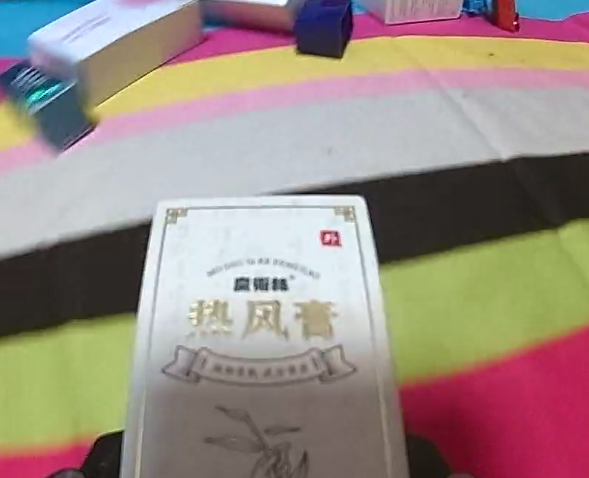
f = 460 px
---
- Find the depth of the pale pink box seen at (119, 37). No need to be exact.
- 22 centimetres
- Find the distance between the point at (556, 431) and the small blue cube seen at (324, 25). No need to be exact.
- 23 centimetres
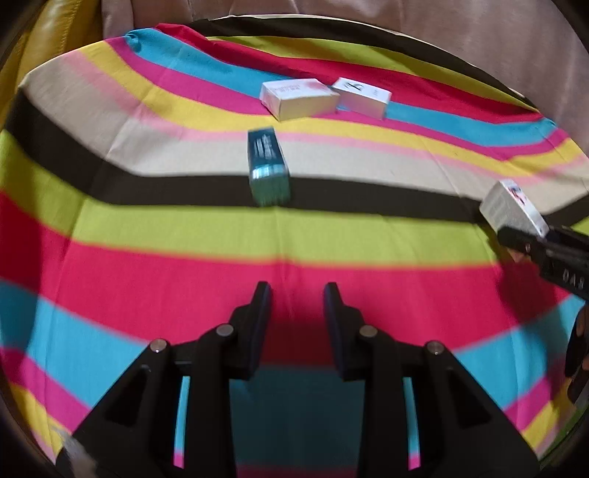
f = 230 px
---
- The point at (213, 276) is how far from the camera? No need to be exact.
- 14 centimetres
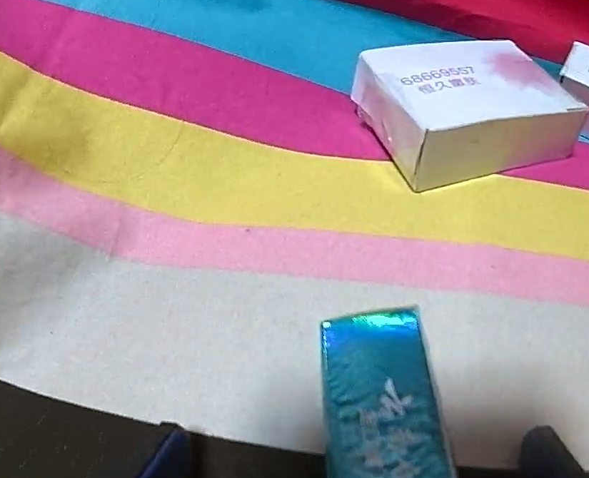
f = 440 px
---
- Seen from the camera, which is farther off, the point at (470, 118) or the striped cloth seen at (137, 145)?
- the striped cloth seen at (137, 145)
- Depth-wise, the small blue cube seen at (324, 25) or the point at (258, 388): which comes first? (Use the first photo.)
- the point at (258, 388)
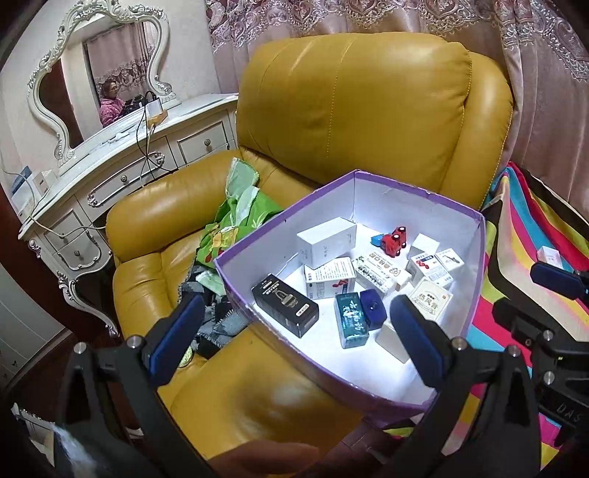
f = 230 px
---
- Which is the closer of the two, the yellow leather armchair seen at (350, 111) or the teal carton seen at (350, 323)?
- the teal carton
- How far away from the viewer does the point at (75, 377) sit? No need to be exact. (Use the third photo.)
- 14 centimetres
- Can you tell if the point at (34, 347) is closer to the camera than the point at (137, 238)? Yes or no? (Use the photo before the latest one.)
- yes
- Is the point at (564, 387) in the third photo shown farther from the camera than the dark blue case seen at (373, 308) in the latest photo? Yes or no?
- no
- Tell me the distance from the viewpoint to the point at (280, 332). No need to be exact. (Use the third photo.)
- 14 centimetres
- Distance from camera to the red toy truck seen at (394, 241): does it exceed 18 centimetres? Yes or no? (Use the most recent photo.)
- yes
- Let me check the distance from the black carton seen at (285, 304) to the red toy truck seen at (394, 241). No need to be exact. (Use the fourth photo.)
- 20 centimetres
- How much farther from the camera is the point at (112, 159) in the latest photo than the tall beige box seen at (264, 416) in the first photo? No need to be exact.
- 49 centimetres
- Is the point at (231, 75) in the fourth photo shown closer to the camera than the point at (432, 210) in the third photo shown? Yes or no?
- no
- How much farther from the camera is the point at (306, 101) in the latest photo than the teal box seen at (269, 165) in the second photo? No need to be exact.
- 25 centimetres
